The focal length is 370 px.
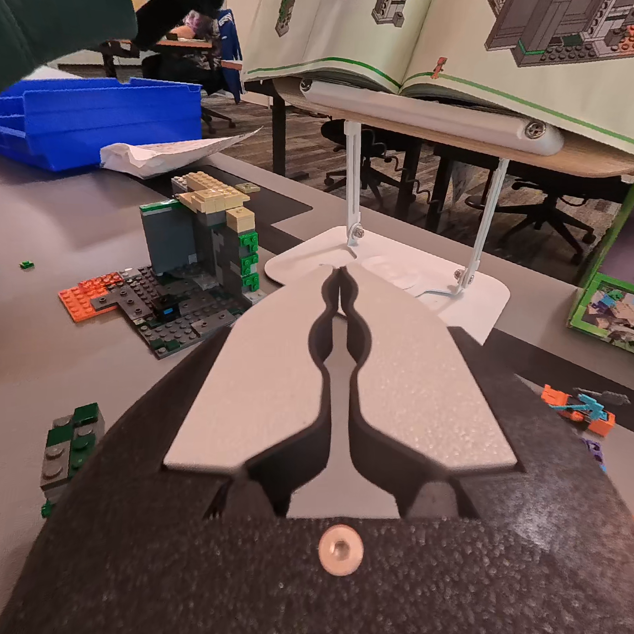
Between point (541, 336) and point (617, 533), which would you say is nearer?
point (617, 533)

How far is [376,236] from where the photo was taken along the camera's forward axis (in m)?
0.456

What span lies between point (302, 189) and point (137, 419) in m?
0.560

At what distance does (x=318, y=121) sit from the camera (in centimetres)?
461.8

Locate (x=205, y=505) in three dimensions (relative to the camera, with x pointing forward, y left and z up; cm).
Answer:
(6.2, 1.7, -2.9)

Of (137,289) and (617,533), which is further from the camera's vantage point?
(137,289)

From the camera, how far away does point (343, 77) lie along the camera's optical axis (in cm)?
27.8

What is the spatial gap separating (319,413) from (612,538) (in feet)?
0.162

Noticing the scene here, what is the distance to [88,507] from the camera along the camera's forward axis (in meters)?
0.063

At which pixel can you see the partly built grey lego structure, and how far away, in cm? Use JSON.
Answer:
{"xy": [196, 256], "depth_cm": 36.9}

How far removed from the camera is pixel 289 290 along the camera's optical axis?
0.111 meters

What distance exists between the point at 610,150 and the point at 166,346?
32.4 centimetres

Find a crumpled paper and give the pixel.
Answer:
(168, 152)

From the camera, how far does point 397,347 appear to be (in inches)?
3.49

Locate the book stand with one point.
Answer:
(391, 276)

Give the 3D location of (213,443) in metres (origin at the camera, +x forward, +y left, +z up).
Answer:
(0.071, 0.019, -0.023)

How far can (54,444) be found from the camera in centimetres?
15.0

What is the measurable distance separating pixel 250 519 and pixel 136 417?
3.4 centimetres

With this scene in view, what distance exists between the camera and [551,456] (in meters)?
0.065
